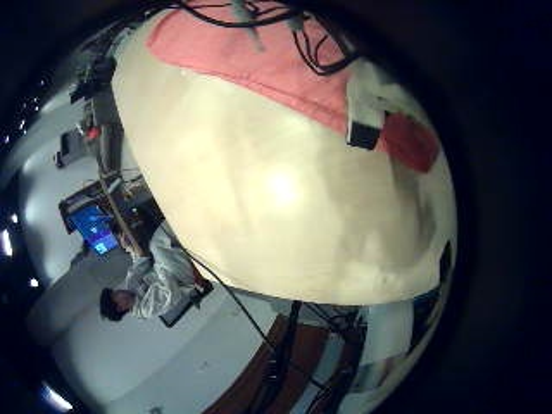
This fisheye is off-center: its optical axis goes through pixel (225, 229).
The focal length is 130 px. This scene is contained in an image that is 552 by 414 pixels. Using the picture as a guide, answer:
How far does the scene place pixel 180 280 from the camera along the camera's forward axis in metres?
1.018

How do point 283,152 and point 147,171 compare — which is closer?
point 283,152

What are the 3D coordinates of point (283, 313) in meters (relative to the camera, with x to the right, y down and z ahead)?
(0.275, 0.398, 0.514)

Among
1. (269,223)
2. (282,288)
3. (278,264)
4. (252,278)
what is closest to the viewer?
(269,223)

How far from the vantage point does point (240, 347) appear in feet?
3.498

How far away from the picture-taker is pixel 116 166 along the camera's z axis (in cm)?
261.9

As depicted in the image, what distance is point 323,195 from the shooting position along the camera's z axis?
3.48 inches

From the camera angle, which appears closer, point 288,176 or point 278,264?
point 288,176

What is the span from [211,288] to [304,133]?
1456 mm

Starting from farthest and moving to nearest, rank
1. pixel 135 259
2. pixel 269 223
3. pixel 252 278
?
pixel 135 259 > pixel 252 278 > pixel 269 223

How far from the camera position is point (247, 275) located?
0.217 meters

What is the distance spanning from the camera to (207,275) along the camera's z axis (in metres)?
0.334

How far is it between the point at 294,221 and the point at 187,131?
16.3 centimetres

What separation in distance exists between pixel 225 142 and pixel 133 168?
3090mm

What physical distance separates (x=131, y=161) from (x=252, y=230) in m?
3.092

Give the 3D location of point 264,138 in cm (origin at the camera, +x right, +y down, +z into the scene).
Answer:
(3.3, -7.7, 9.3)

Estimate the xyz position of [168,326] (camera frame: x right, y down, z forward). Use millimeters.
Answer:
(-608, 1033, 1088)

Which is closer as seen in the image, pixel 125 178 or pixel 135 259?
pixel 135 259

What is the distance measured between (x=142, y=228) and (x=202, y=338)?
1684 millimetres

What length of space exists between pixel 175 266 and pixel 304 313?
936 millimetres

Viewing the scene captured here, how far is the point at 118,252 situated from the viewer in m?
1.795

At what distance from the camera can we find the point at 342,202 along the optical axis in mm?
80

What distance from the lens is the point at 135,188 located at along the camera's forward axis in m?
2.183
